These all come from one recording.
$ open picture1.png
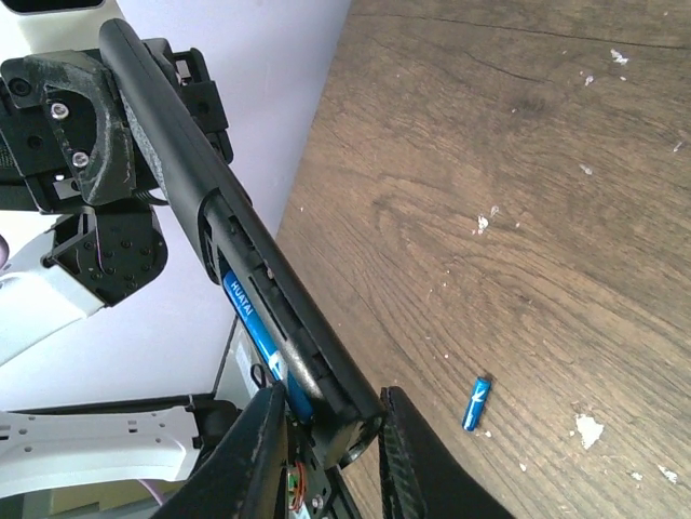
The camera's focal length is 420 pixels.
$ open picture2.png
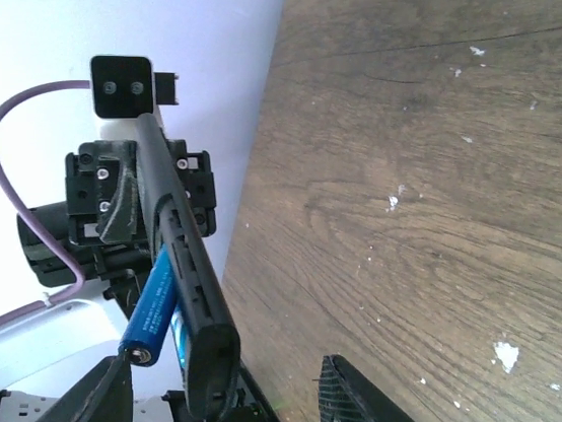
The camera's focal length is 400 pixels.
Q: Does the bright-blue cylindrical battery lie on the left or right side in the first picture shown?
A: Right.
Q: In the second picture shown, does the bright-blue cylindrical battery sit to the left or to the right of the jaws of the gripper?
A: Left.
